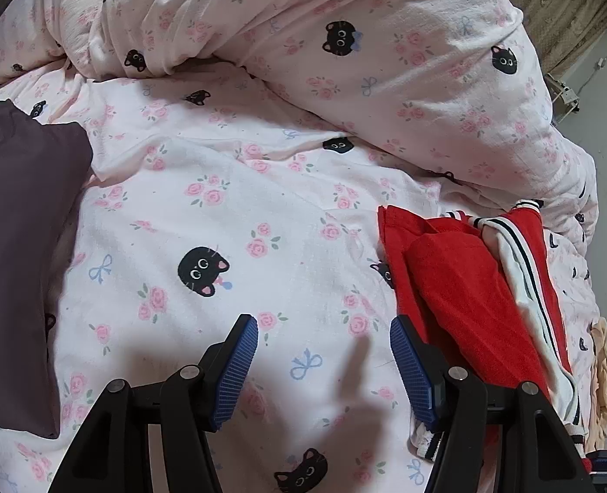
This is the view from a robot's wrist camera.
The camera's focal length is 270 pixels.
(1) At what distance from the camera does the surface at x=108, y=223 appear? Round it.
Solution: around 13 cm
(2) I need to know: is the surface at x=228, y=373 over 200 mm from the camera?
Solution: nope
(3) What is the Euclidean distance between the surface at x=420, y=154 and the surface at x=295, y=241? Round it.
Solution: around 15 cm
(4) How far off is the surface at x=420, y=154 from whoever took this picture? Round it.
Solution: around 22 cm
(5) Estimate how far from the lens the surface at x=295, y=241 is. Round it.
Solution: around 16 cm
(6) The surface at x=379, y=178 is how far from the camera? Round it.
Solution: around 23 cm
